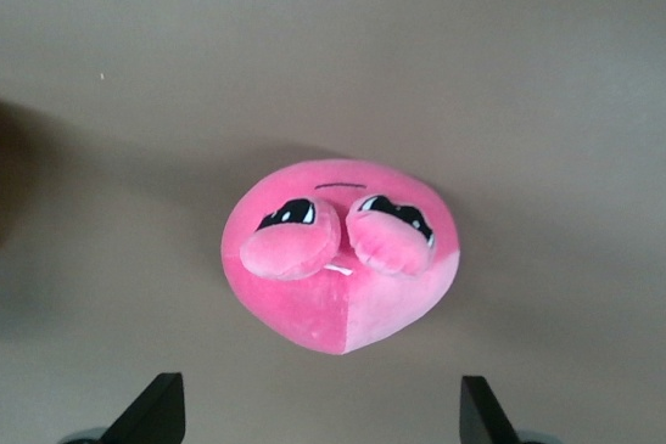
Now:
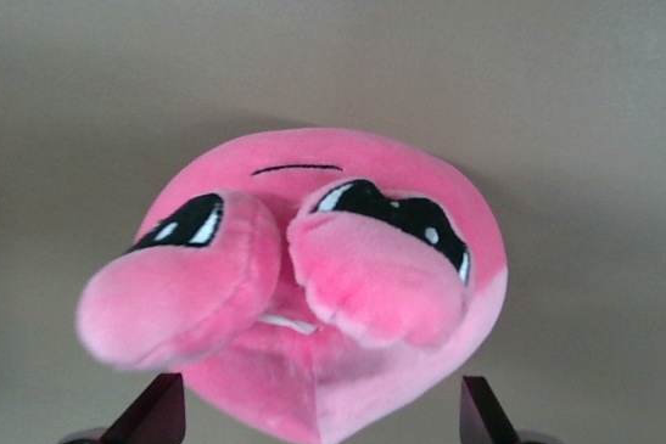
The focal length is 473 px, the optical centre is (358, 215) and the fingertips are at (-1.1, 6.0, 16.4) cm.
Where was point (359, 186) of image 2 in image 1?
[380, 199]
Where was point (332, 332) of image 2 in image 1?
[361, 274]
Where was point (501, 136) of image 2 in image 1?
[462, 167]
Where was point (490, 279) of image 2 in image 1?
[447, 255]
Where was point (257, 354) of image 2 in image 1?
[315, 288]
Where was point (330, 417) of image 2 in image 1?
[354, 325]
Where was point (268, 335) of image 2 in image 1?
[324, 276]
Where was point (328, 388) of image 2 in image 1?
[355, 306]
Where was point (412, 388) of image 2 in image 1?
[398, 318]
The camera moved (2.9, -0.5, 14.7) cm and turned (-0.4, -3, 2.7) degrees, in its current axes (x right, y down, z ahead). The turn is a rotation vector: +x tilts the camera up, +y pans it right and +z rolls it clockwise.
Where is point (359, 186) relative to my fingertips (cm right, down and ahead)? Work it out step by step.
Same point in image 1: (380, 199)
Lens distortion: small
Corrected for the turn = (380, 199) rotated by (0.4, 3, -2.7) degrees = (404, 194)
Disparity in x = 404 - 359 = 45 px
Pixels from centre = 404 - 358 = 46 px
Depth = (focal length × move right - pixels from centre × move ahead) / disparity = (473 × 2.9 - 46 × 14.7) / 45 = (1371.7 - 676.2) / 45 = 695.5 / 45 = 15.5 cm
Right of the camera = (x - centre x) × depth / focal length = (359 - 358) × 15.5 / 473 = 0.0 cm
Down from the camera = (y - centre y) × depth / focal length = (186 - 215) × 15.5 / 473 = -1.0 cm
From the fingertips = (right, down, depth) - fingertips = (0.0, -1.0, 15.5) - (-1.1, 6.0, 16.4) = (1.1, -7.0, -0.9) cm
Would closing now pinch that exact spot? no
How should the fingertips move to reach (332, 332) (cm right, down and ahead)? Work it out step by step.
Same point in image 1: (361, 274)
Lens distortion: small
Corrected for the turn = (361, 274) rotated by (0.4, 3, -2.7) degrees = (388, 270)
Disparity in y = 270 - 332 = -62 px
Pixels from centre = 270 - 215 = 55 px
Depth = (focal length × move down - pixels from centre × move ahead) / disparity = (473 × (-0.5) - 55 × 14.7) / (-62) = (-236.5 - 808.5) / (-62) = -1045 / (-62) = 16.9 cm
Right of the camera = (x - centre x) × depth / focal length = (332 - 358) × 16.9 / 473 = -0.9 cm
Down from the camera = (y - centre y) × depth / focal length = (332 - 215) × 16.9 / 473 = 4.2 cm
From the fingertips = (right, down, depth) - fingertips = (-0.9, 4.2, 16.9) - (-1.1, 6.0, 16.4) = (0.2, -1.8, 0.5) cm
Would closing now pinch that exact spot? maybe
